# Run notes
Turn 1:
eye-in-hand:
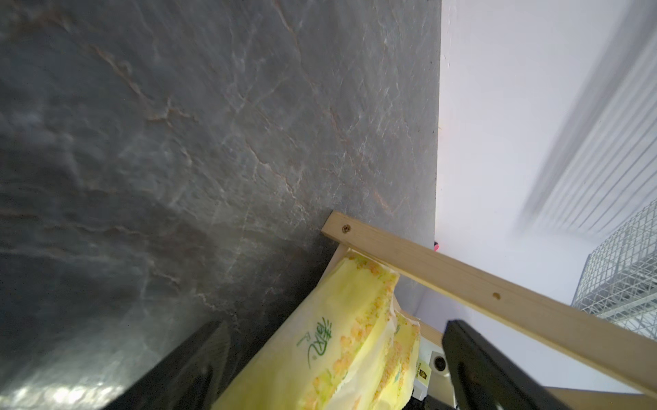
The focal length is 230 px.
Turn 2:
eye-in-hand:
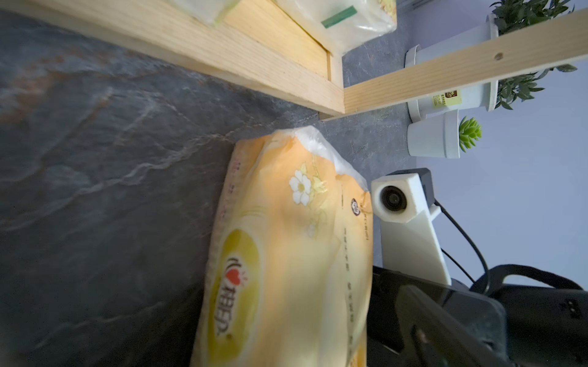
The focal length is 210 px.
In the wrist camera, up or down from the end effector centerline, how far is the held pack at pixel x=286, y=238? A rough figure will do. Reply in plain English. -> In the gripper frame, the vertical correction needed to align with the held pack at pixel x=286, y=238 is 3 centimeters up.
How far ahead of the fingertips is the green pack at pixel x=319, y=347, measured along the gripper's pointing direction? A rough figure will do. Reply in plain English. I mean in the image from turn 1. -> The approach depth from the fingertips to the green pack at pixel x=319, y=347 is about 1 centimeter.
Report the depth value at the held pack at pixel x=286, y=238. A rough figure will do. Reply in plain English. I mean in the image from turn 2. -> The distance between the lens and the held pack at pixel x=286, y=238 is 9 centimeters.
